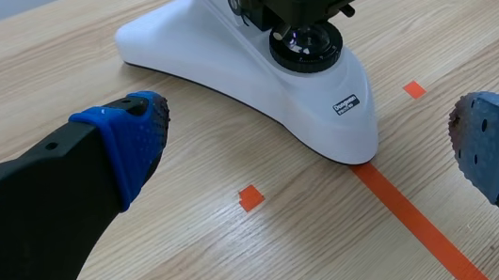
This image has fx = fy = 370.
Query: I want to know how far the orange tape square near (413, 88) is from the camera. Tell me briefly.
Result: Roughly 405 millimetres.
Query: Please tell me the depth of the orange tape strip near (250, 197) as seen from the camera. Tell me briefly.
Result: 325 millimetres or so.
